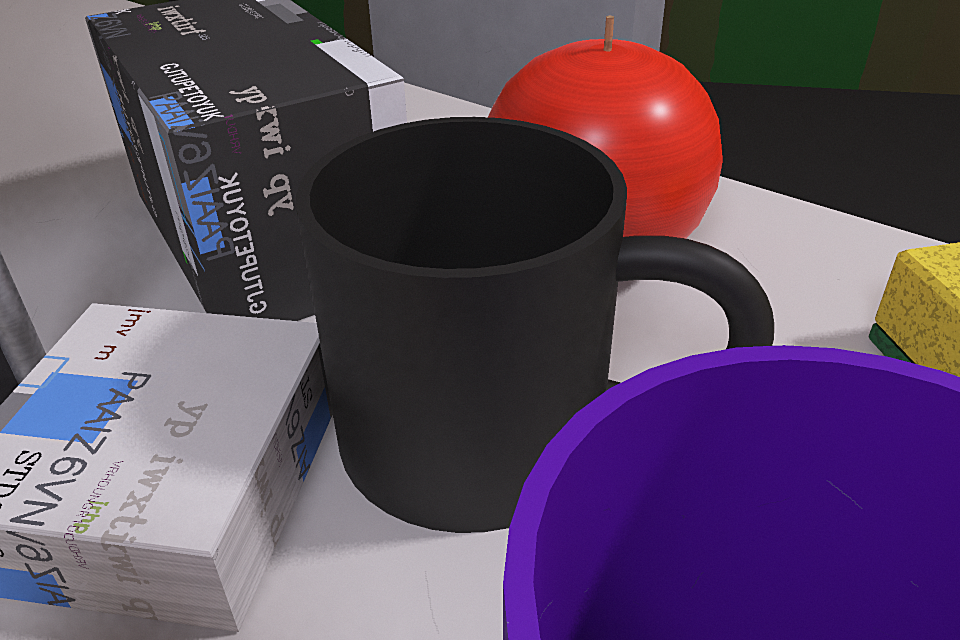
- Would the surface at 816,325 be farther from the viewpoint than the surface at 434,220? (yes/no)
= Yes
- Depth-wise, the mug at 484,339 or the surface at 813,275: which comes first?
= mug at 484,339
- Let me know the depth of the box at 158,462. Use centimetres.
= 18.3
